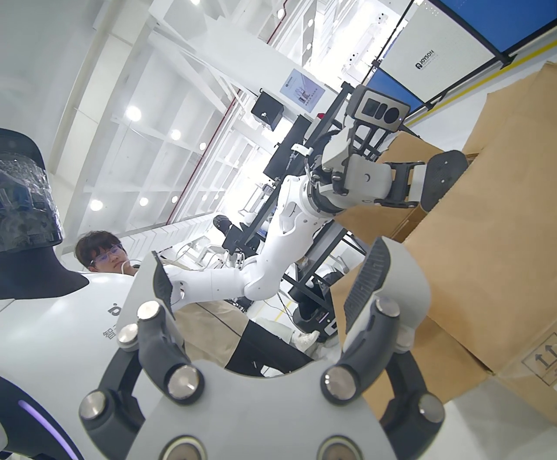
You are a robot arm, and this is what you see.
[request] Give me the depth of the spot at (242, 365).
[reply] The camera is 1.001 m from the spot at (242, 365).
[request] Does the camera see the spot at (317, 238) from a shorter distance than the spot at (310, 383)?
[reply] no
[request] How far is the spot at (135, 340) from where the picture was taken?
[reply] About 0.076 m from the camera.
[request] Is the spot at (388, 216) less than 0.3 m from the camera?
[reply] no
[request] More than 0.4 m between the camera and the spot at (276, 363)?
[reply] yes
[request] distance camera the spot at (343, 288)
[reply] Roughly 0.429 m.
